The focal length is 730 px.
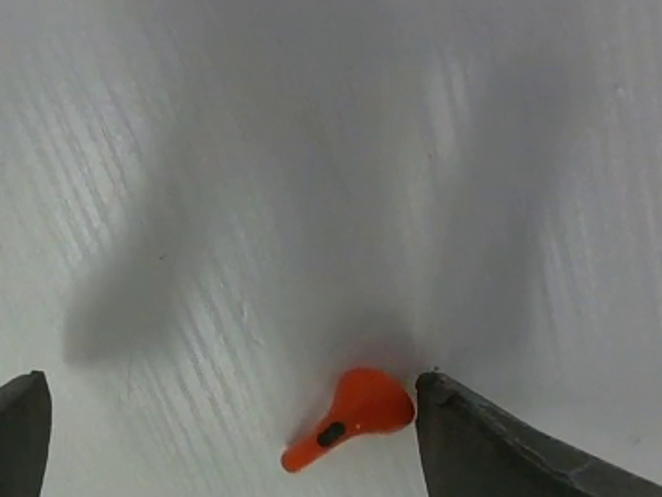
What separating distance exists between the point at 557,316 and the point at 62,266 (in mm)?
100

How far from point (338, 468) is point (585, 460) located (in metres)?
0.070

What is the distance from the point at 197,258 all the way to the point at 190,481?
0.055 metres

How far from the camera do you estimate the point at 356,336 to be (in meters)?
0.149

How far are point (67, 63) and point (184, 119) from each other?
24 mm

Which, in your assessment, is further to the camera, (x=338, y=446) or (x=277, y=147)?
(x=338, y=446)

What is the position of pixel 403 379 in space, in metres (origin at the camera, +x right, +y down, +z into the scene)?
(0.015, 0.027, 0.151)

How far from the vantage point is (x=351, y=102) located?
13.4 cm

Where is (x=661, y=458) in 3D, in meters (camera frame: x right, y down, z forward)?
(0.068, 0.044, 0.156)

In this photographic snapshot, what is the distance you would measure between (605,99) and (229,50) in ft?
0.216

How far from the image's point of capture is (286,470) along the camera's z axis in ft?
0.522

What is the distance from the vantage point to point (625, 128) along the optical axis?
134mm

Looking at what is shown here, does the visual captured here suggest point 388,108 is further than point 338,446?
No

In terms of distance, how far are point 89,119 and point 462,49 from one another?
0.069 m

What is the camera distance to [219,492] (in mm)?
163

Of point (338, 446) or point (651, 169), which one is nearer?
point (651, 169)

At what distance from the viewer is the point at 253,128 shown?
0.136 meters

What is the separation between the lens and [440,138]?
5.33 inches

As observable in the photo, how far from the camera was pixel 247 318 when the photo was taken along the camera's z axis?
14.8cm

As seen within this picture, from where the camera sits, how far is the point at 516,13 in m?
0.128

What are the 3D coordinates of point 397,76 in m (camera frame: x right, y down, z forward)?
(0.011, -0.030, 0.132)
